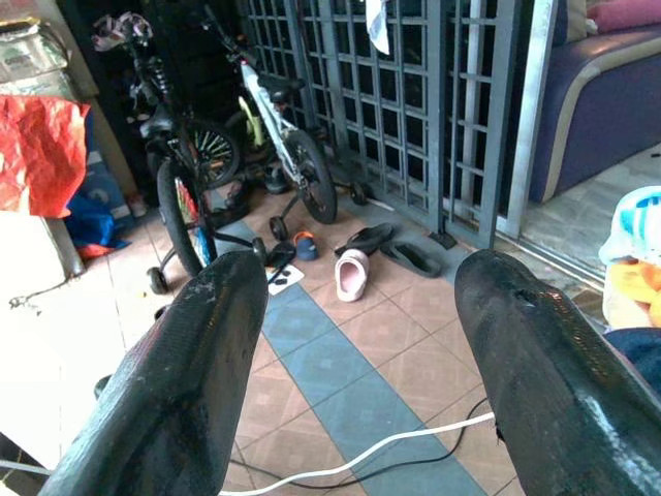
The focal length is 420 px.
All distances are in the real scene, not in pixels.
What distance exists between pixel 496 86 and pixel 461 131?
0.193 m

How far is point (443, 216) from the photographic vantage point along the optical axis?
4.485 ft

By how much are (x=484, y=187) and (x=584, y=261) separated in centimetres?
34.9

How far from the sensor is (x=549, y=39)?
1045mm

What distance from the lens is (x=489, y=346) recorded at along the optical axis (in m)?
0.087

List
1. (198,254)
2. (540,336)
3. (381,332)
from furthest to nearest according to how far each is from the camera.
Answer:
1. (198,254)
2. (381,332)
3. (540,336)

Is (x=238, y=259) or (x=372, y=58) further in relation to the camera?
(x=372, y=58)

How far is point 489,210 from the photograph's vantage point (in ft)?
3.987

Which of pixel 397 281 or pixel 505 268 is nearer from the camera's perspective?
pixel 505 268

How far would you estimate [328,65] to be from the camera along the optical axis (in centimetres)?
155.2

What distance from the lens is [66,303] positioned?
140.8cm

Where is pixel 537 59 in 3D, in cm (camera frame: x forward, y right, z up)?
(107.2, 52.3, 48.1)

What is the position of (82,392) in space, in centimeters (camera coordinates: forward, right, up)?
(111.5, -67.1, -38.8)

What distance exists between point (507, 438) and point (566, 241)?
4.435ft

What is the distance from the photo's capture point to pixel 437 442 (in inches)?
35.11

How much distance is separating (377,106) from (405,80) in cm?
15.7

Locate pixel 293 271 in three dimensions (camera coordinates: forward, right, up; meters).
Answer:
(1.376, -0.130, -0.080)

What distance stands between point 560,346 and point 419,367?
1026mm

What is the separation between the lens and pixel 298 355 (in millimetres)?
1110

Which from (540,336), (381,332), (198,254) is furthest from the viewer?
(198,254)

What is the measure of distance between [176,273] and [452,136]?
1.005 metres

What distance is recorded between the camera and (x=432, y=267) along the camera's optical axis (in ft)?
4.190

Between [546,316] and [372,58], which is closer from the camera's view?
[546,316]
